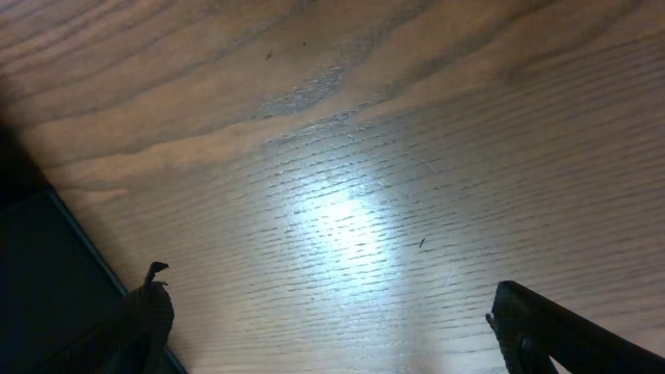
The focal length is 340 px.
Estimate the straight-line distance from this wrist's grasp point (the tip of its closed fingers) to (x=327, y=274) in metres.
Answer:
0.109

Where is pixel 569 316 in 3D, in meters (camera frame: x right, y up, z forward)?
(0.050, -0.027, 0.070)

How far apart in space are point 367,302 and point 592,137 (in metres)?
0.145

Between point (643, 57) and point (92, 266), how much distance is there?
0.312 meters

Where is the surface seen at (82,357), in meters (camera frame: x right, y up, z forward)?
(-0.047, -0.033, 0.063)

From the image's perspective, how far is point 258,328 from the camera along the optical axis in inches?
9.19

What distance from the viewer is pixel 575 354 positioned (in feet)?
0.212

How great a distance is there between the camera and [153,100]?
170 millimetres

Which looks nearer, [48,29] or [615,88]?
[615,88]

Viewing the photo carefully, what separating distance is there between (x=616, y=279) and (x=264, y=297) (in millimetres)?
199

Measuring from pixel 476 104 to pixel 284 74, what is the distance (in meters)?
0.087

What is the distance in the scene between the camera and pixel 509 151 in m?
0.154

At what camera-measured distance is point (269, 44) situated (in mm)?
150

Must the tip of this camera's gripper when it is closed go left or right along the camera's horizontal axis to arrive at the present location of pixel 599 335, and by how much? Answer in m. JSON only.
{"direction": "right", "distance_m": 0.051}

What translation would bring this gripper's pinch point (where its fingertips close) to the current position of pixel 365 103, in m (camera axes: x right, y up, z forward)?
(0.017, 0.073, 0.060)

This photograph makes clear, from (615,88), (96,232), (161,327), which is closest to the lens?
(161,327)

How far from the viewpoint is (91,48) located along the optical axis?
163 millimetres

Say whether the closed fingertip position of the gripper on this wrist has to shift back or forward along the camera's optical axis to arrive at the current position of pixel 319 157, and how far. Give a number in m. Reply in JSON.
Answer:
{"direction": "forward", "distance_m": 0.075}

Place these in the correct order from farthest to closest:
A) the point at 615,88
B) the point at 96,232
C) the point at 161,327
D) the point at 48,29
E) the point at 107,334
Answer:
the point at 96,232, the point at 48,29, the point at 615,88, the point at 161,327, the point at 107,334

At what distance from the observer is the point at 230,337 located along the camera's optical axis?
0.794 ft

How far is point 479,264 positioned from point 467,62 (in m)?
0.106

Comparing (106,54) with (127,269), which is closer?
(106,54)

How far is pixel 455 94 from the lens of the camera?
0.483 feet

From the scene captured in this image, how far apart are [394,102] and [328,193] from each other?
58 millimetres

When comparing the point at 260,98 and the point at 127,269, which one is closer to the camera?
the point at 260,98

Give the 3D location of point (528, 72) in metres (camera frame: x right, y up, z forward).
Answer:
(0.083, 0.047, 0.139)

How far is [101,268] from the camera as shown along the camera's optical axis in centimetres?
22.6
